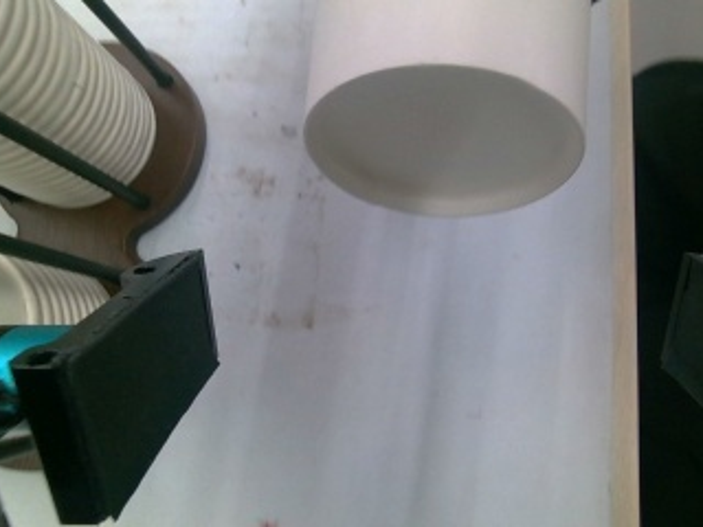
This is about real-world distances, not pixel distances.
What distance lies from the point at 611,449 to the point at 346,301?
0.448 feet

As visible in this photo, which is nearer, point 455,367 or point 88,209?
point 455,367

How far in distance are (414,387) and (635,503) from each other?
0.355ft

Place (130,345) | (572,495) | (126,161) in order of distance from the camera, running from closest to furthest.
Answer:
1. (130,345)
2. (572,495)
3. (126,161)

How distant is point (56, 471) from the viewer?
0.212 feet

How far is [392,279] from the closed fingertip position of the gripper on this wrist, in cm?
11.5

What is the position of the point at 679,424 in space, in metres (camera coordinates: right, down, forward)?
(0.221, 0.109, 0.300)

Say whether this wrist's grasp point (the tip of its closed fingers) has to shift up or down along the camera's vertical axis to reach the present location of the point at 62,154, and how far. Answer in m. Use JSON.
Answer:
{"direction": "up", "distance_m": 0.047}

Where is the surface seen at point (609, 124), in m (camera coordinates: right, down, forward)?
(0.130, -0.070, 0.228)

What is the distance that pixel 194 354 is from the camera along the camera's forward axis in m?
0.093

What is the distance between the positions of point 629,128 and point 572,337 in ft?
0.359

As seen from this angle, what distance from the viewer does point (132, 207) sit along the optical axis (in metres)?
0.238

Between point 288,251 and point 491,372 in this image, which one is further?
point 288,251

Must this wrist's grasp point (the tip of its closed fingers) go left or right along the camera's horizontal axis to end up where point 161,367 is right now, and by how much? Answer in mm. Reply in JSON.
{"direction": "left", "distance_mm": 51}

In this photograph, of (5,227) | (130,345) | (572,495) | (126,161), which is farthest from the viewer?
(5,227)

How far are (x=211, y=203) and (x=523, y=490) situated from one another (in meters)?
0.200

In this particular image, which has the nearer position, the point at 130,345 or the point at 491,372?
the point at 130,345

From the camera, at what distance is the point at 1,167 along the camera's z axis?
19.7 centimetres

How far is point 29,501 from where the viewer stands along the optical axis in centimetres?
22.9

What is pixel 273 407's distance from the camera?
22.3cm

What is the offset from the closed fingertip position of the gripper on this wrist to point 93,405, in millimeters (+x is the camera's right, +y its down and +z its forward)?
(-54, 11, -47)

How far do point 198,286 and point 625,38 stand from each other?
25.5 cm

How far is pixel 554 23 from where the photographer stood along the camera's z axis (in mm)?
117

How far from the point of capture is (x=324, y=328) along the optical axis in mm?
227

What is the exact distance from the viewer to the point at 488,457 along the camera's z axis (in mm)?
206

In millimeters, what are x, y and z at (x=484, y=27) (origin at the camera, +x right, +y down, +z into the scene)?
(32, -57, 111)

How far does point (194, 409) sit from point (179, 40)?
0.194m
